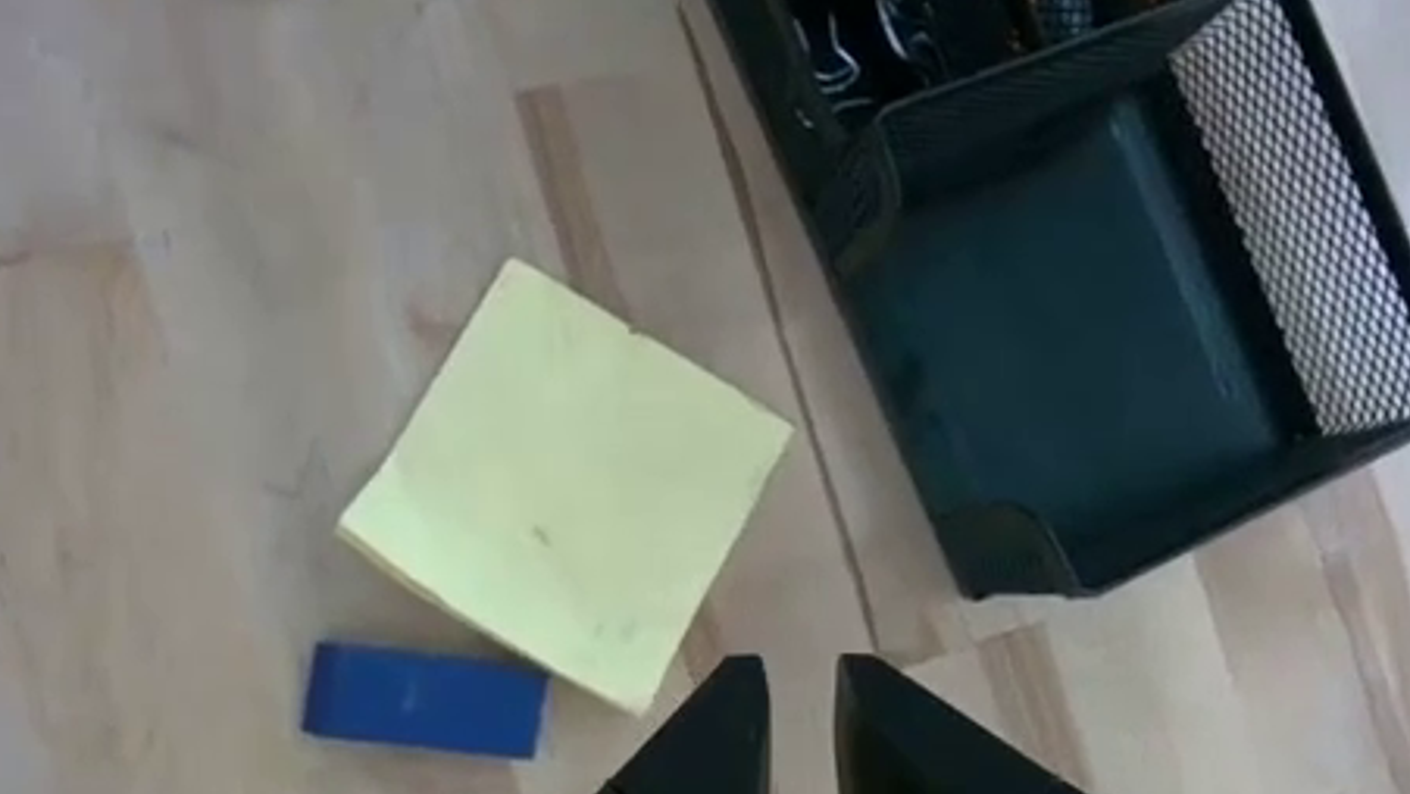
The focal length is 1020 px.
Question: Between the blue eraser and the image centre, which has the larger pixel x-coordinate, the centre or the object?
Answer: the centre

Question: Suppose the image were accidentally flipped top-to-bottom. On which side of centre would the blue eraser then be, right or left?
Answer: left

